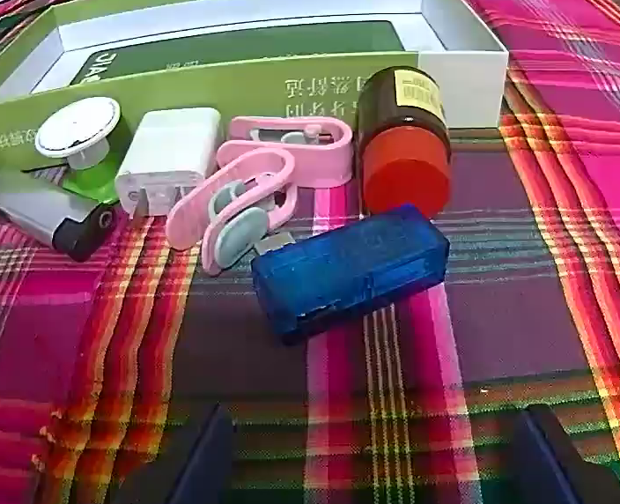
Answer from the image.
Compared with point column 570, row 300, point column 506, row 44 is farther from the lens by 13.4 centimetres.
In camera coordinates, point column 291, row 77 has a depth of 19.5 centimetres.
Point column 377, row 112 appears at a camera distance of 17.4 centimetres.
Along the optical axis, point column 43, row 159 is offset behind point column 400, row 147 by 5.3 centimetres.
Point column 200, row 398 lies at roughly 13.2 centimetres from the camera.
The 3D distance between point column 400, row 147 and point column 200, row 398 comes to 9.1 centimetres.
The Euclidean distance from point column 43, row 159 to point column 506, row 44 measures 24.8 centimetres.
